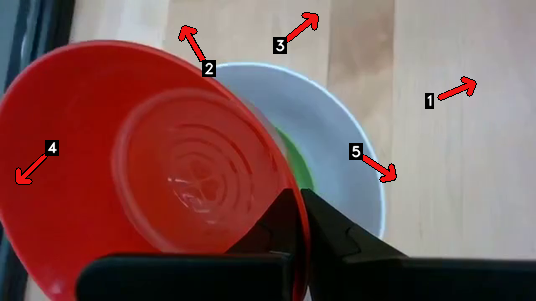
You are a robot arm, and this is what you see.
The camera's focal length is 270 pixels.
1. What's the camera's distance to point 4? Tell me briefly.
It's 11.1 centimeters away.
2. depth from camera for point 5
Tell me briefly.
Around 19.6 centimeters.
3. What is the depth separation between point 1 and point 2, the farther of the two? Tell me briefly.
By about 4.6 centimeters.
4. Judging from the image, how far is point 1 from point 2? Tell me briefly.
About 23.7 centimeters, straight-line.
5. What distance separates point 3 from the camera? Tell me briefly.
Estimated at 22.2 centimeters.
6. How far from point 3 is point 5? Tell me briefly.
14.3 centimeters or so.
